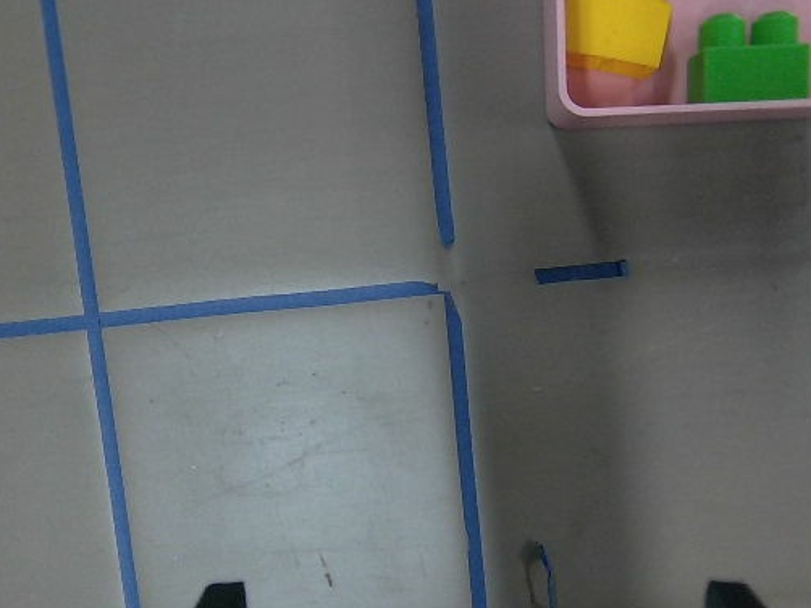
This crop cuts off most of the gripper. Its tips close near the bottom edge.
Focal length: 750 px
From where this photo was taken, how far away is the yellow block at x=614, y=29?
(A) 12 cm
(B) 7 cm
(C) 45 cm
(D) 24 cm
C
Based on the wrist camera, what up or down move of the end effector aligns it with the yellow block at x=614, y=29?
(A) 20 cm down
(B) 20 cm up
B
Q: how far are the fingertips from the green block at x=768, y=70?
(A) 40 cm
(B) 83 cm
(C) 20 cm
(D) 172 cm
A
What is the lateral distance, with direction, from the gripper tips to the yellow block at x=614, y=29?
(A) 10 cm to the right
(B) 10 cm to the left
A
